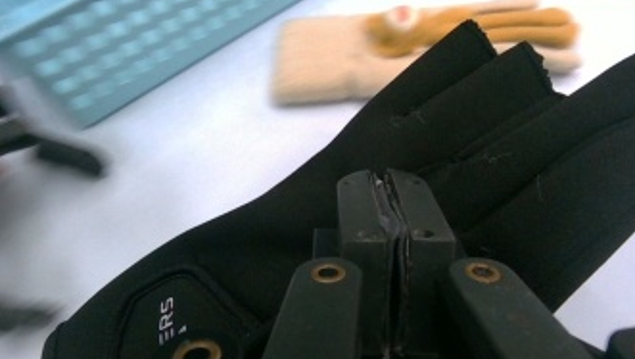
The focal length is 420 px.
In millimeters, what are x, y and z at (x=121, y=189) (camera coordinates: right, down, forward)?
(-122, 6, 268)

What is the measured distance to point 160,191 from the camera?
26.3 cm

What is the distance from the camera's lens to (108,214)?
0.852 feet

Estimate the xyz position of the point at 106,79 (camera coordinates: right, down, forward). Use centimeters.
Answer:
(-13.9, -6.6, 28.4)

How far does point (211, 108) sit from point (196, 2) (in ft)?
0.232

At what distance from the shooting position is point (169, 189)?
0.861 ft

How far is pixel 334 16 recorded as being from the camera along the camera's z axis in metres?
0.291

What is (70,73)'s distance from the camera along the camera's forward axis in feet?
0.874

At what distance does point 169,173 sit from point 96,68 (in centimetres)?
8.3

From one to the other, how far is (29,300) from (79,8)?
0.166 m

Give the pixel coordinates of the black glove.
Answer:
(515, 144)

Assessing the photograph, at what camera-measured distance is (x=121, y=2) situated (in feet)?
0.842

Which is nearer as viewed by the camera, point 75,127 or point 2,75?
point 75,127

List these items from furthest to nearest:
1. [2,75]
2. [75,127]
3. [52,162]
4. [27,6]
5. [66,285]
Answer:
[27,6] > [2,75] > [75,127] > [52,162] > [66,285]

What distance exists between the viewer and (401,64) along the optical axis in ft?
0.835

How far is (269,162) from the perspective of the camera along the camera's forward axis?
260 millimetres

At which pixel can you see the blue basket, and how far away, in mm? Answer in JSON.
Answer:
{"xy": [156, 31], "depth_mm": 282}

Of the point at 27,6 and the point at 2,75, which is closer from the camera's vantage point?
the point at 2,75

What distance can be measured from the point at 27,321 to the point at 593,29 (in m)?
0.385
